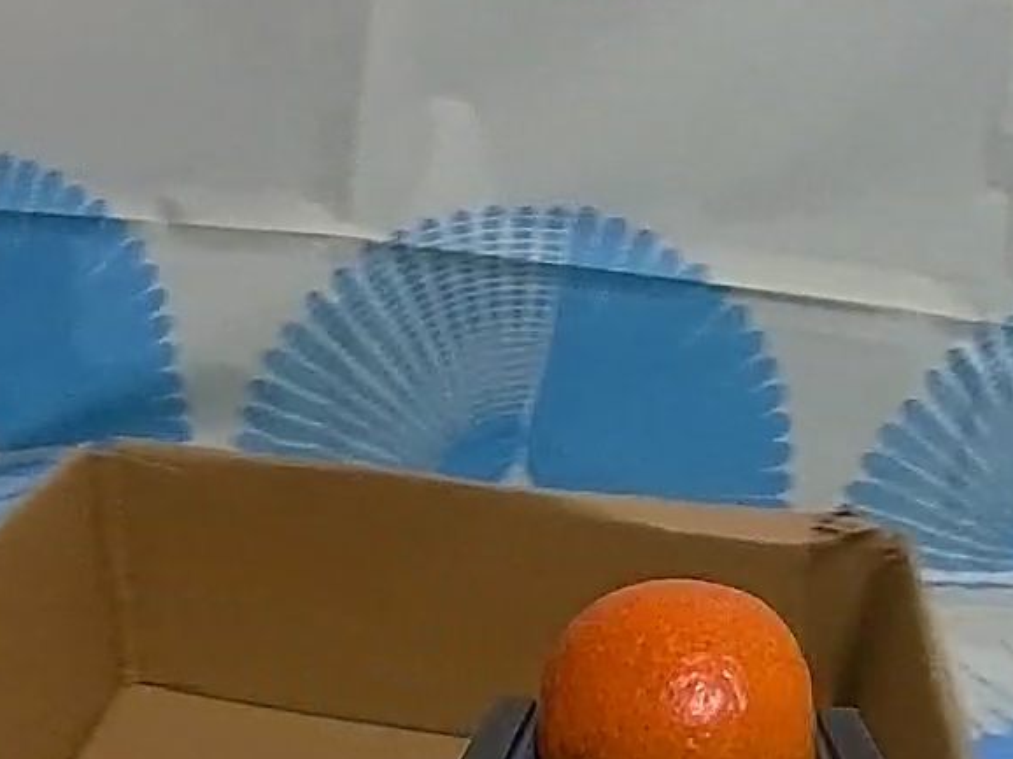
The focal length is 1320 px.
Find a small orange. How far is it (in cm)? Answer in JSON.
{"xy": [677, 719], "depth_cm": 12.4}
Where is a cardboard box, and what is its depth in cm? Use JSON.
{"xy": [190, 631], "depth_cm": 45.3}
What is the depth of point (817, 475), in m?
0.65
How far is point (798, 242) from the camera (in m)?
0.63
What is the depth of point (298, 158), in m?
0.60
